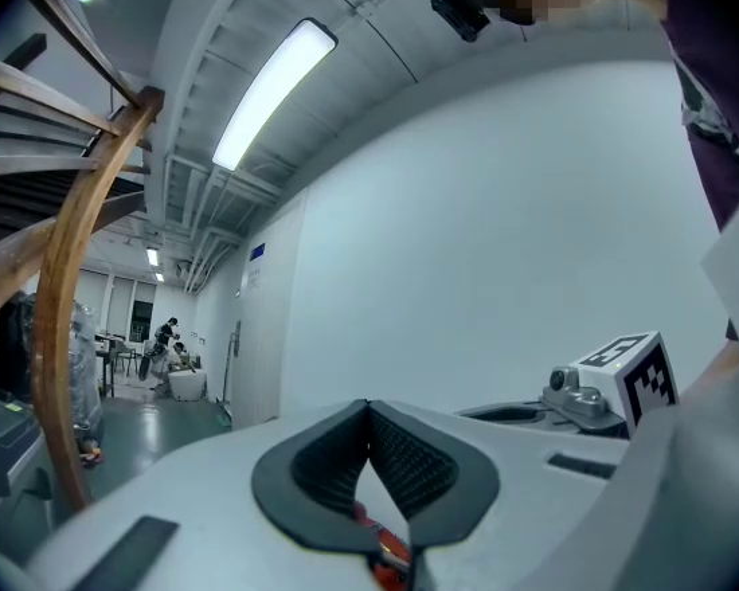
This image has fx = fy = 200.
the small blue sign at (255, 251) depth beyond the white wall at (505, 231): 129 cm.
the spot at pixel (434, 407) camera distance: 58 cm.
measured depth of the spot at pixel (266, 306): 144 cm.
